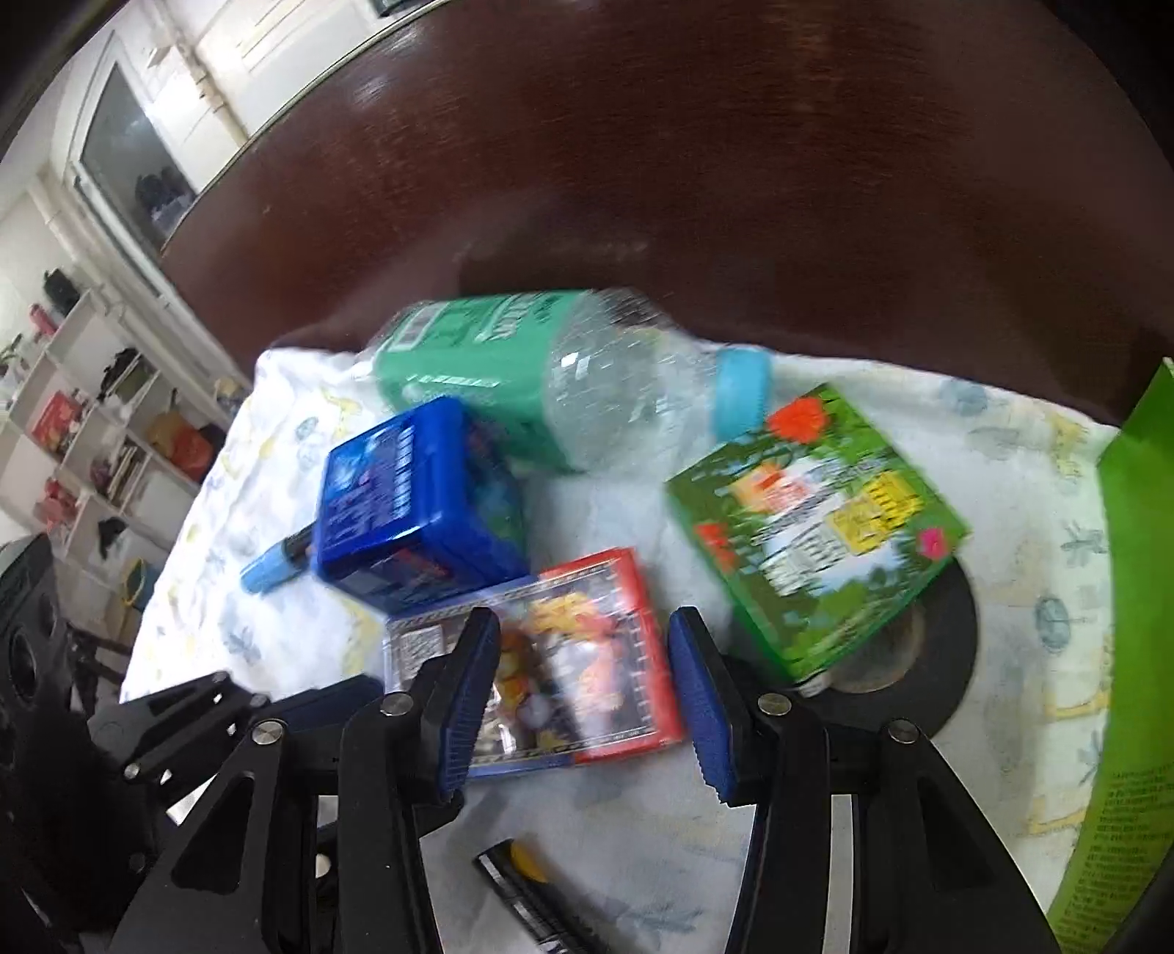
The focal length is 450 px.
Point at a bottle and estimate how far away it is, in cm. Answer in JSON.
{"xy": [580, 379], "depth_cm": 12.3}
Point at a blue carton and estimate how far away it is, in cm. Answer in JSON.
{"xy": [417, 525], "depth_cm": 10.8}
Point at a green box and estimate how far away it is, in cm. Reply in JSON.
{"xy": [821, 531], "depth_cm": 9.2}
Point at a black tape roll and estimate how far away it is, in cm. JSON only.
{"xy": [931, 637], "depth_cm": 8.7}
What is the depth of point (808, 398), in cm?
10.9
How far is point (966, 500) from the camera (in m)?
0.11
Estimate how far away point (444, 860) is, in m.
0.10
